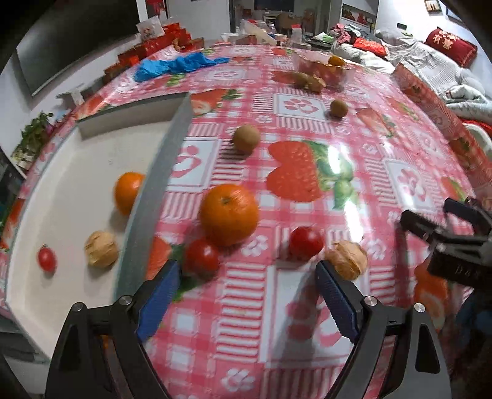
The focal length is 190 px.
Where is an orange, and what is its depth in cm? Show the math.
Pixel: (229, 214)
Endpoints: (219, 185), (238, 242)
Apparent size = sqrt((238 - 219)**2 + (242 - 185)**2) = 60 px
Physical size ~ 3.7 cm
Distance from the camera = focal length * physical size / apparent size = 190 * 3.7 / 60 = 11.7 cm
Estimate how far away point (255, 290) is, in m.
0.11
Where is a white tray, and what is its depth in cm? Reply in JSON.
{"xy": [98, 150], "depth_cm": 18.7}
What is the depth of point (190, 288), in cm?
11.4
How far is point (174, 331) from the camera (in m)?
0.10
